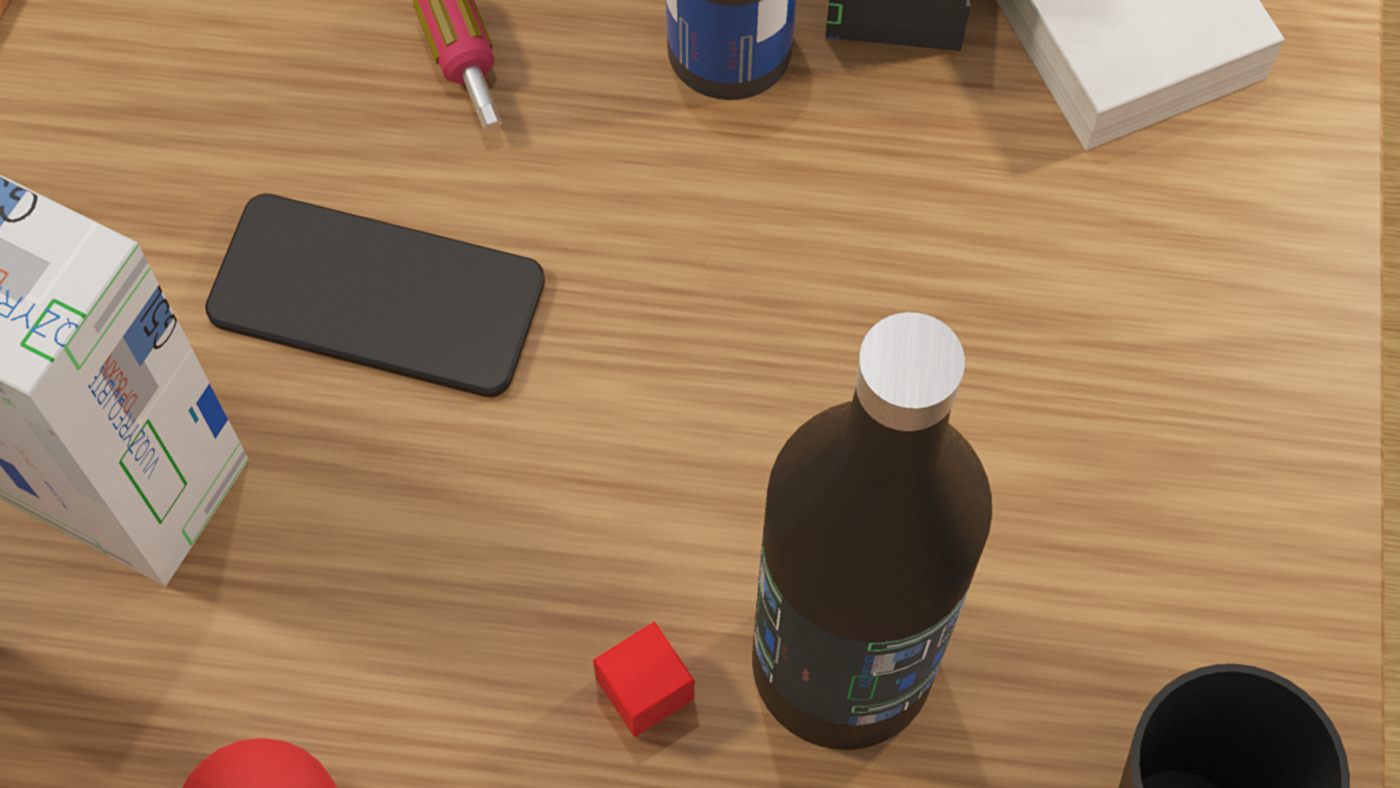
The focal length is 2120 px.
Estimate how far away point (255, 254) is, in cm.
95.0
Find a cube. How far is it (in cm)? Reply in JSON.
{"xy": [644, 679], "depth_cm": 85.0}
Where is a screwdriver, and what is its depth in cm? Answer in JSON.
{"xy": [461, 50], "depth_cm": 97.2}
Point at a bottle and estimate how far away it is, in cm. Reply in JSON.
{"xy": [870, 544], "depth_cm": 67.8}
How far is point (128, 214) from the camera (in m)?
0.967
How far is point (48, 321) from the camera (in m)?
0.721
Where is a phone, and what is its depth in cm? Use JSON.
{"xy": [376, 294], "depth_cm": 94.2}
